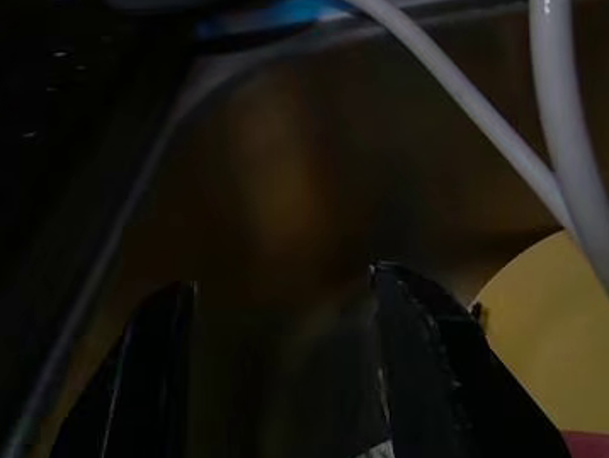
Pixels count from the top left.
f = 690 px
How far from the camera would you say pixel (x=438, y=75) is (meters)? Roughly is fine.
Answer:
~0.33 m
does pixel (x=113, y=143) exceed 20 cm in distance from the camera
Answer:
Yep
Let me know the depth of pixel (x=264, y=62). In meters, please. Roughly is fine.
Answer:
~0.34 m
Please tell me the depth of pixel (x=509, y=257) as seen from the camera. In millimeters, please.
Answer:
~408 mm
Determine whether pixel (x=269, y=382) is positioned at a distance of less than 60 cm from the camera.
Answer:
Yep
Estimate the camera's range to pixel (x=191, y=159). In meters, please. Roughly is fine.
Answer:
~0.32 m
